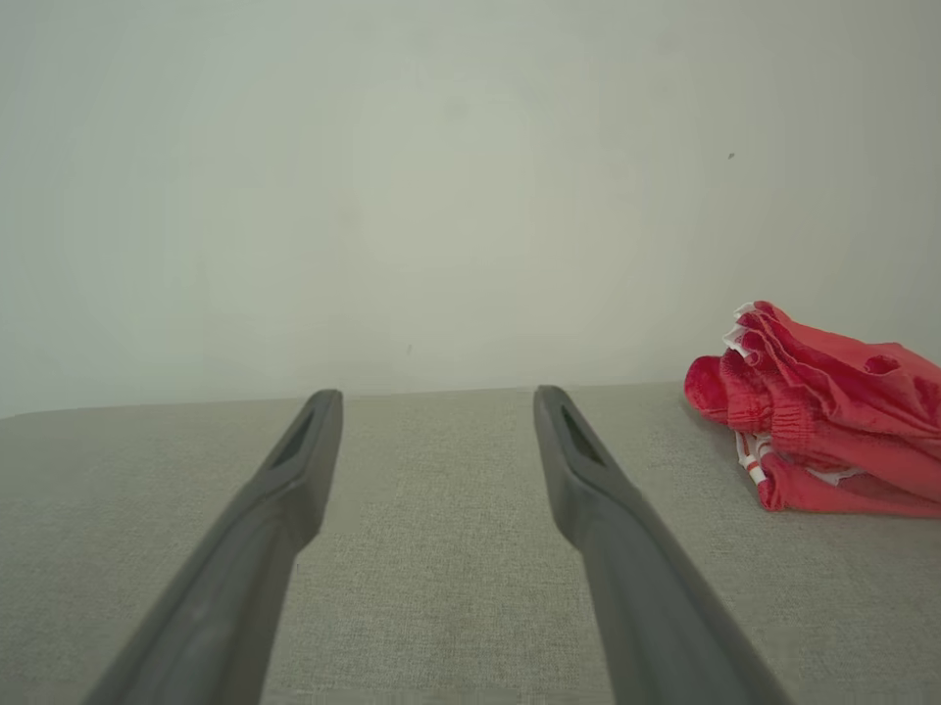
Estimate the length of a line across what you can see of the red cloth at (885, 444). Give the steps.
Physical size: about 9.8 cm
Edges: (864, 511), (915, 355)
Size in the image = sqrt((915 - 864)^2 + (511 - 355)^2) = 164 px
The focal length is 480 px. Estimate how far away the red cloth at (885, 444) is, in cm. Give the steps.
Depth = focal length * physical size / size in the image = 480 * 9.8 / 164 = 28.7 cm
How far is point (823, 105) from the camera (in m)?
0.490
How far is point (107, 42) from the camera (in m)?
0.553
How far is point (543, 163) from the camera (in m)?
0.548
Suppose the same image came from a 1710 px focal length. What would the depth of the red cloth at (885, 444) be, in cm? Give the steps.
Depth = focal length * physical size / size in the image = 1710 * 9.8 / 164 = 102.2 cm
